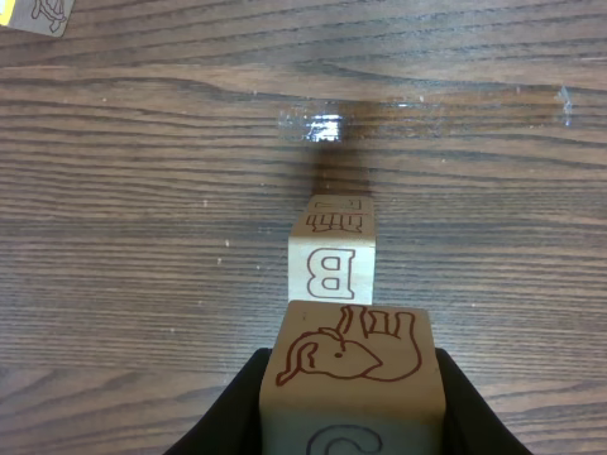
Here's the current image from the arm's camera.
closest to lens, the spot at pixel x=534, y=255 or the spot at pixel x=80, y=368 - The spot at pixel x=534, y=255.
the spot at pixel x=483, y=381 depth estimate - 217mm.
distance from camera to the spot at pixel x=497, y=127 - 177mm.
the spot at pixel x=539, y=110 range from camera - 172mm.
